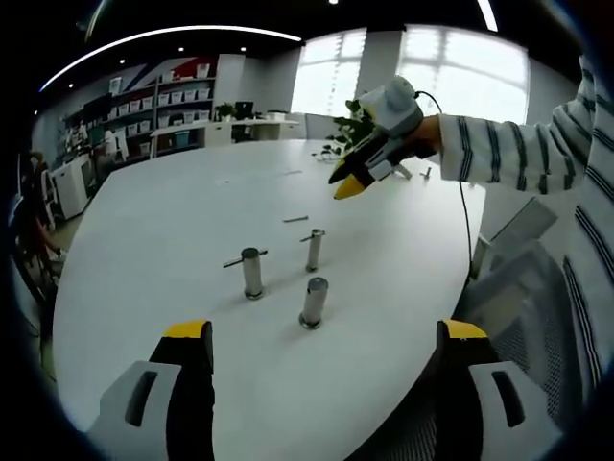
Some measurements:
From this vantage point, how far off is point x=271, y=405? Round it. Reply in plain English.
Approximately 5 inches.
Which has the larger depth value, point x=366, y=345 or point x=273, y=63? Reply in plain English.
I'd go with point x=273, y=63.
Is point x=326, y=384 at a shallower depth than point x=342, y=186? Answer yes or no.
yes
